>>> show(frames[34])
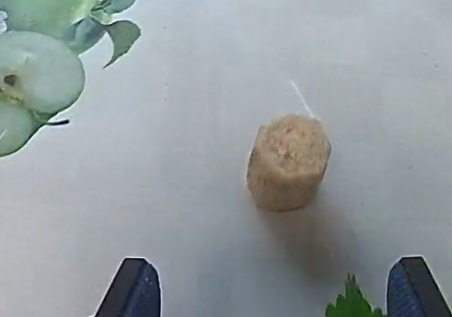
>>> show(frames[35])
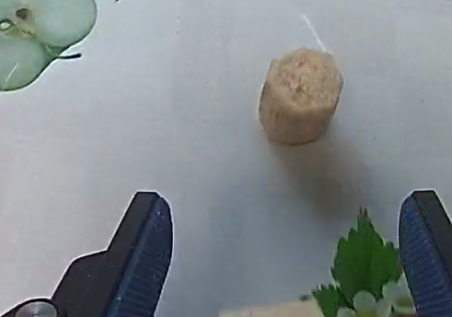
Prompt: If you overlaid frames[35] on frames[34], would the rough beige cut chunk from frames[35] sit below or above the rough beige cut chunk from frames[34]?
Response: Above.

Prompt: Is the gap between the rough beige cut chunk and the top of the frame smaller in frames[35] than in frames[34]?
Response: Yes.

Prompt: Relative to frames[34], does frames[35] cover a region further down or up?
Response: Down.

